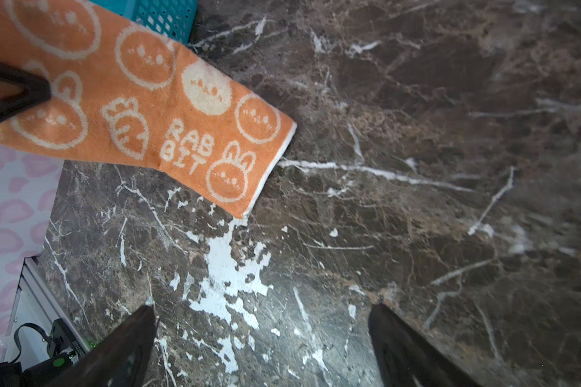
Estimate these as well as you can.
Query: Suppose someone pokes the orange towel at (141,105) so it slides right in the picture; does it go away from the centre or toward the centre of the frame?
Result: toward the centre
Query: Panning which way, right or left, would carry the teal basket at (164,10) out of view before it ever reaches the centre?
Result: right
